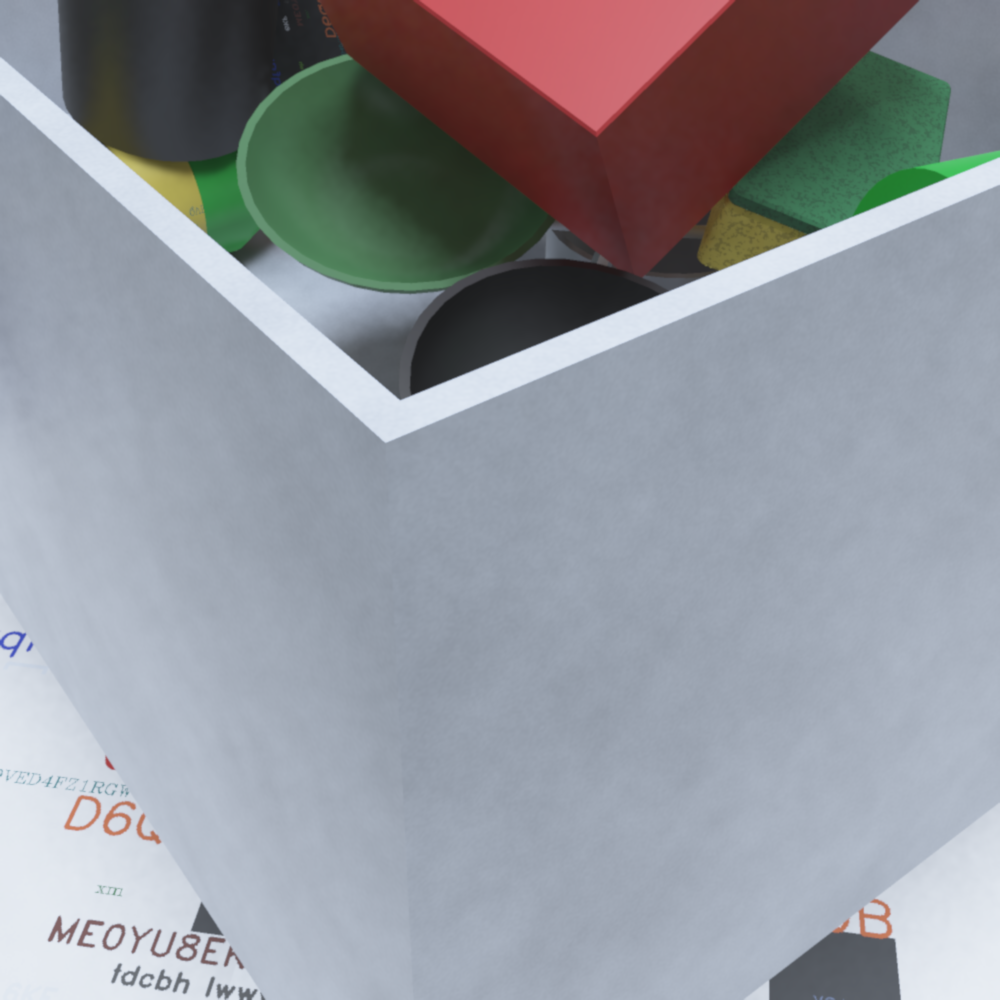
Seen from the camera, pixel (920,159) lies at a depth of 18 inches.
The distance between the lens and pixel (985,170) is 8 inches.
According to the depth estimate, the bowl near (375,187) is 19 inches from the camera.
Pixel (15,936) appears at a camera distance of 14 inches.
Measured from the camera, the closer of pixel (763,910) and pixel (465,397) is pixel (465,397).
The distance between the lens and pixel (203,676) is 10 inches.
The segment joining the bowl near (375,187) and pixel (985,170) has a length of 12 inches.
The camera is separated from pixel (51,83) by 28 inches.
